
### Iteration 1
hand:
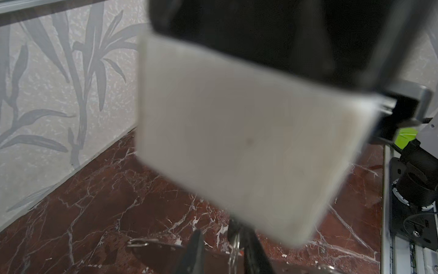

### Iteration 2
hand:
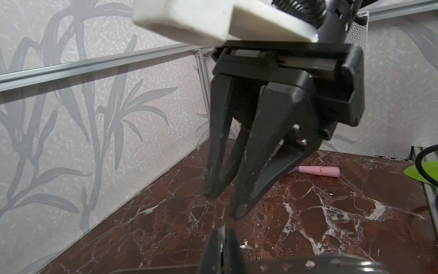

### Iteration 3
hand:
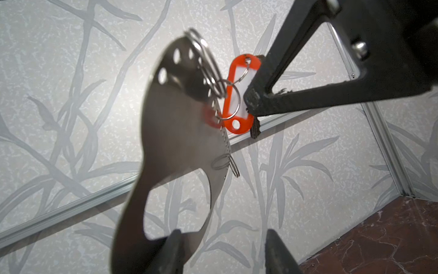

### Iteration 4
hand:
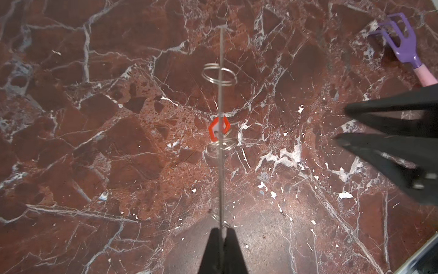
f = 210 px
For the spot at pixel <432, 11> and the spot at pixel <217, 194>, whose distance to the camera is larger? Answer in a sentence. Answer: The spot at pixel <432, 11> sits farther back.
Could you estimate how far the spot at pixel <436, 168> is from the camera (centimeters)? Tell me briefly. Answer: Looks like 13.1cm.
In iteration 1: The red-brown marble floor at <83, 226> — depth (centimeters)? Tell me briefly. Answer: Roughly 47.4cm from the viewpoint.
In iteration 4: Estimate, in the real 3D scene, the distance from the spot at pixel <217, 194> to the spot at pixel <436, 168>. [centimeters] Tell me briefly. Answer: 24.5cm or so.
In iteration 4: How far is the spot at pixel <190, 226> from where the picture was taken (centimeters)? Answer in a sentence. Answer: That's 31.3cm.
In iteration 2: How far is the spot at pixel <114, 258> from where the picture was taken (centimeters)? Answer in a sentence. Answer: The depth is 48.0cm.
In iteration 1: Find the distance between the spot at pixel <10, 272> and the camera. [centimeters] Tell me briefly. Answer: 42.3cm, roughly.
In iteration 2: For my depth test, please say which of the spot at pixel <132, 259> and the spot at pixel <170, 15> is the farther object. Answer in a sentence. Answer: I think the spot at pixel <132, 259>.
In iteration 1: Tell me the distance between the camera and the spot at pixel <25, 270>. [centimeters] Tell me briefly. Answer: Somewhere near 42.2cm.
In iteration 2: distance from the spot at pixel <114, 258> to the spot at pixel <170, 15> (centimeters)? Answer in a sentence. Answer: My estimate is 55.1cm.
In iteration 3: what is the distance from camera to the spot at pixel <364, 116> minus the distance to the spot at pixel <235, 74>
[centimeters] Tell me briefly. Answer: 61.8cm, approximately.
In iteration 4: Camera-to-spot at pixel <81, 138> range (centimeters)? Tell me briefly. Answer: 29.4cm from the camera.
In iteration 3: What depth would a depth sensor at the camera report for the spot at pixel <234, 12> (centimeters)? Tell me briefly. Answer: Maybe 68.5cm.
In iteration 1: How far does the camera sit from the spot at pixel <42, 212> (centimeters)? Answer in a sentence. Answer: It's 50.7cm away.
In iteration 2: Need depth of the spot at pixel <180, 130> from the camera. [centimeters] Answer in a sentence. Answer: It's about 86.4cm away.
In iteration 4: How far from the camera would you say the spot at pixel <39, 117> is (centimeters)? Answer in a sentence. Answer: I'd say 28.6cm.
